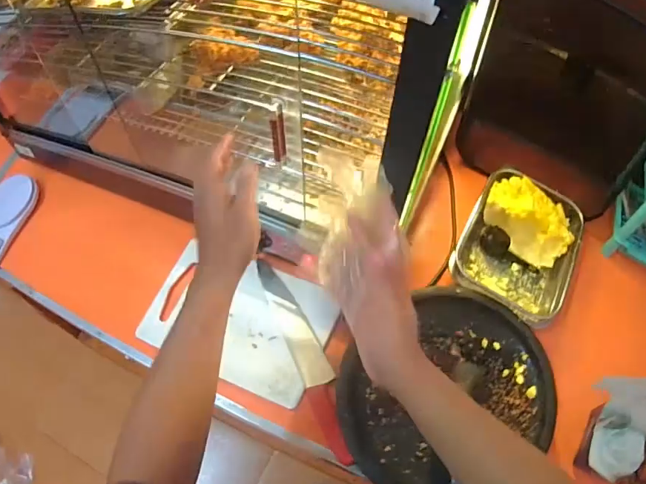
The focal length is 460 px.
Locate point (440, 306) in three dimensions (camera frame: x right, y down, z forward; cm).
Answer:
(18.8, 9.9, 70.8)

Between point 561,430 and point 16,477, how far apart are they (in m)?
1.696

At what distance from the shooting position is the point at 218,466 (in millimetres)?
1325

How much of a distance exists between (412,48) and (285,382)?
20.47 inches

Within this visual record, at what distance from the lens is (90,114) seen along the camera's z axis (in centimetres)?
94.7

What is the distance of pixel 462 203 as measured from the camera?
86.3 centimetres

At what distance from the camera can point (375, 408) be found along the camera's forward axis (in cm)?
62.6

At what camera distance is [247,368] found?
684mm

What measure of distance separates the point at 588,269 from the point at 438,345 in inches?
14.45

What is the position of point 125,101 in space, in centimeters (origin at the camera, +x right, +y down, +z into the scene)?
(-43.1, -33.1, 92.0)

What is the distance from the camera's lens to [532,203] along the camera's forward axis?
79.2 cm

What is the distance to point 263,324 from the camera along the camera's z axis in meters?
0.724

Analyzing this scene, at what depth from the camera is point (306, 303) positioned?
29.29 inches

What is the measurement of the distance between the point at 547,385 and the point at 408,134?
1.566 ft

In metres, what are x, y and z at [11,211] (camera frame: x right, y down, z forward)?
(-0.656, -0.093, 0.807)

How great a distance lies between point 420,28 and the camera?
310mm

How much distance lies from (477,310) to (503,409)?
166mm
